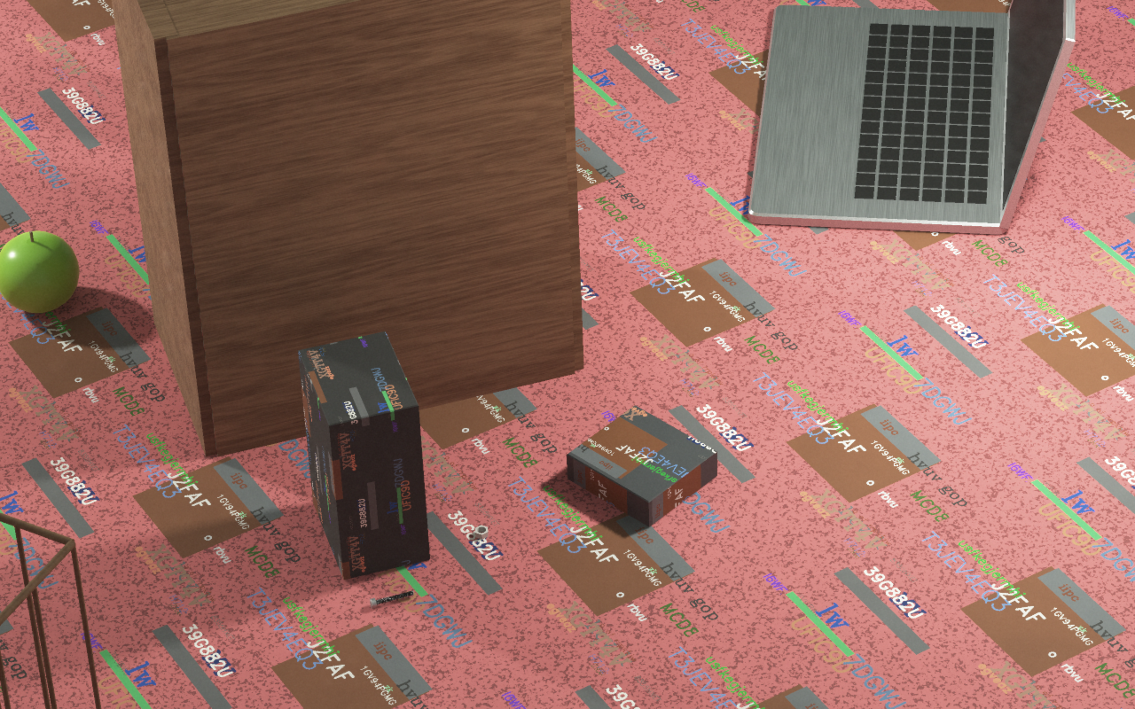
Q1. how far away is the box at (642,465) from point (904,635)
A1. 0.25 m

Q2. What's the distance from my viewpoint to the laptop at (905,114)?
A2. 3.16 m

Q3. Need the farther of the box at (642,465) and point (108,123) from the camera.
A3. Point (108,123)

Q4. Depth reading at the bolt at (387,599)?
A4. 2.71 m

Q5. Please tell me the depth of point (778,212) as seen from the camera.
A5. 3.05 m

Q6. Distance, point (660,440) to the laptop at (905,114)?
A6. 0.50 m

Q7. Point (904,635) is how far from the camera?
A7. 2.67 m

